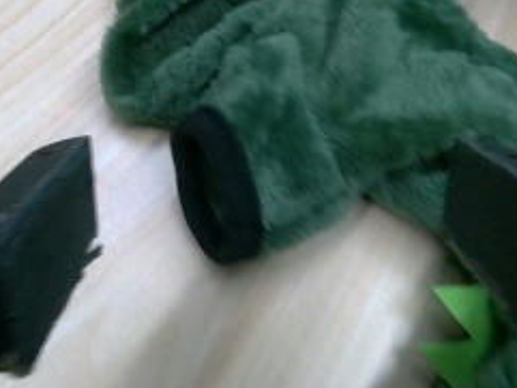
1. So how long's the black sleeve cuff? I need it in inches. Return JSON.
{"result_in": 1.9}
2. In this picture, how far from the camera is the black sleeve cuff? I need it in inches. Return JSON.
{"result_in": 5.9}
